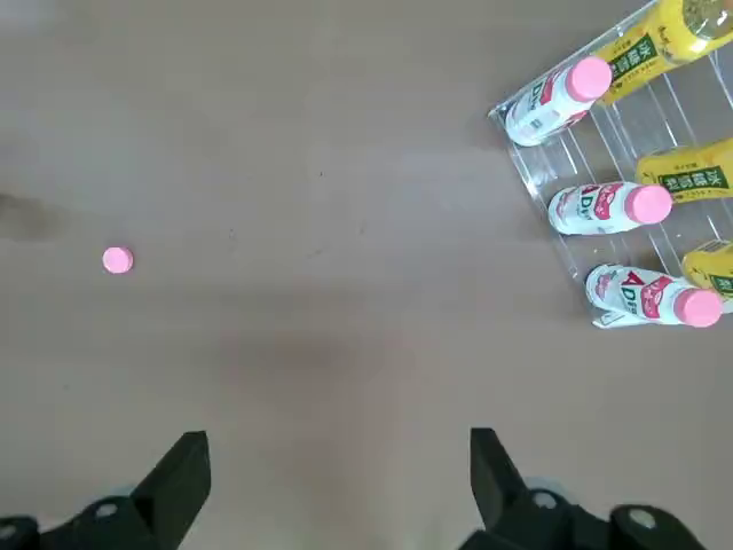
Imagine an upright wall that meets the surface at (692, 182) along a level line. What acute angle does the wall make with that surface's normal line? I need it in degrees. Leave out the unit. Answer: 88
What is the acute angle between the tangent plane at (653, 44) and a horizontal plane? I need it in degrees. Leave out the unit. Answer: 87
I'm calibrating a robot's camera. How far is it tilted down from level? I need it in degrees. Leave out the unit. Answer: 83
